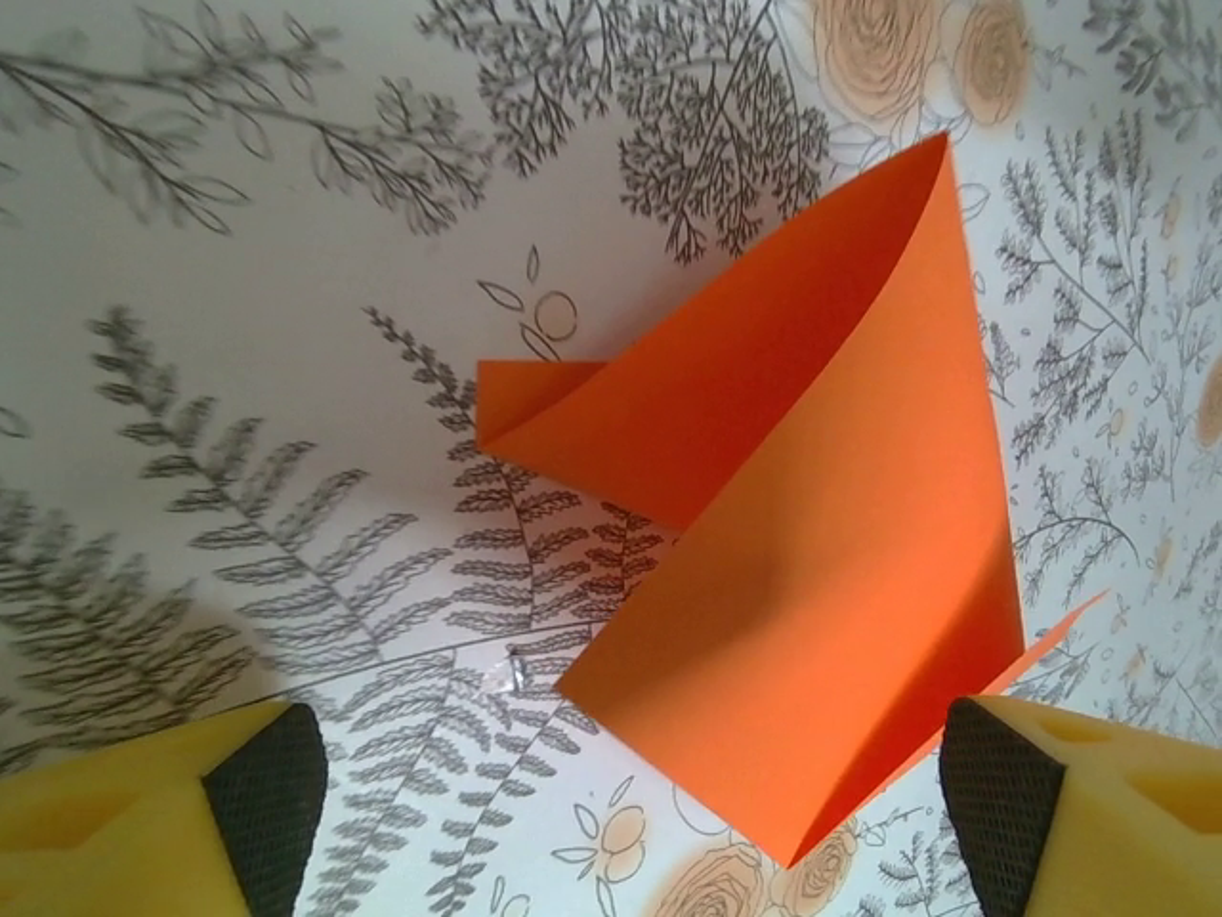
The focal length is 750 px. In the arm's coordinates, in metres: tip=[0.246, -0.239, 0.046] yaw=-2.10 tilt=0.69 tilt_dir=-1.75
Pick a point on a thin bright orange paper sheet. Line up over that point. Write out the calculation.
Thin bright orange paper sheet: pixel (749, 711)
Where the gripper would land: (504, 638)
Gap right in the image ≈ 0.027 m
Gap up in the image ≈ -0.010 m
Image right, in the arm's axes = (cos(yaw), sin(yaw)) = (cos(-2.10), sin(-2.10)) = (-0.505, -0.863)
Image up, in the arm's axes = (-sin(yaw), cos(yaw)) = (0.863, -0.505)
Move = gap right * image right + gap up * image up = 0.027 * (-0.505, -0.863) + (-0.010) * (0.863, -0.505) = (-0.022, -0.018) m
New position = tip + move = (0.246, -0.239) + (-0.022, -0.018) = (0.224, -0.257) m
Length of the move = sqrt((-0.022)^2 + (-0.018)^2) = 0.028 m
Already lined up (within 0.02 m)? 0.028 >= 0.02, so no
